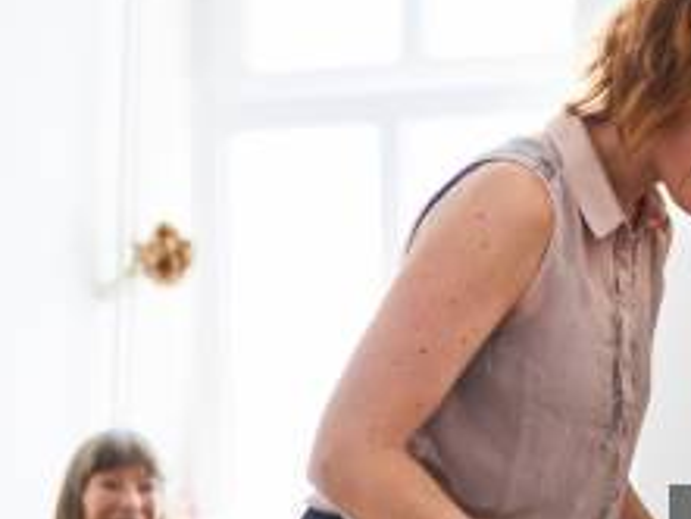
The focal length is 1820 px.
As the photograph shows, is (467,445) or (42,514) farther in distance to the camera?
(42,514)

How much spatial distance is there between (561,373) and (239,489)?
10.6 feet

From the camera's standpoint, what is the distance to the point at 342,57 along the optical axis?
4648mm

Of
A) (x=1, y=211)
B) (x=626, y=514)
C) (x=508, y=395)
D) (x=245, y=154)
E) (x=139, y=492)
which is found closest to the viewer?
(x=508, y=395)

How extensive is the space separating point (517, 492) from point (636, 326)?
18cm

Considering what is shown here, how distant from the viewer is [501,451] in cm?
139

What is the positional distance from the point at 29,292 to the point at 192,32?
39.0 inches

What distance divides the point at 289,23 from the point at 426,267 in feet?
11.4

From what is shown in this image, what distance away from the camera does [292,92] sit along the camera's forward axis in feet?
15.3

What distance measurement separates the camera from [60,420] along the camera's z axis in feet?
13.6

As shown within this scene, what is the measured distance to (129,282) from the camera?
4374 mm

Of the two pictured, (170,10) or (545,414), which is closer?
(545,414)

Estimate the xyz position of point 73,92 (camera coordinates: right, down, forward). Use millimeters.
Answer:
(-620, -381, 4272)

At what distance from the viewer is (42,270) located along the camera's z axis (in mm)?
4107

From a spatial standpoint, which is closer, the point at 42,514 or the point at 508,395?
the point at 508,395

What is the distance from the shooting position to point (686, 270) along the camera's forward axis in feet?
11.0

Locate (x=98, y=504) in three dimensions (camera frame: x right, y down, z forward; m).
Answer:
(-0.41, 0.41, 3.08)

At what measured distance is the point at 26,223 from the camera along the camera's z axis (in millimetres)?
4060

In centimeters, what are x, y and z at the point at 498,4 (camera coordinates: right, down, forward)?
(38, -63, 450)

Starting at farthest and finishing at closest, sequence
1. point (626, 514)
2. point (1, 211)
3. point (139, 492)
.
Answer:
point (1, 211), point (139, 492), point (626, 514)

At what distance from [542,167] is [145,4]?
325cm

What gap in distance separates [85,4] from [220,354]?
932mm

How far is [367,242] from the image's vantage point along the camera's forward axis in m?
4.54
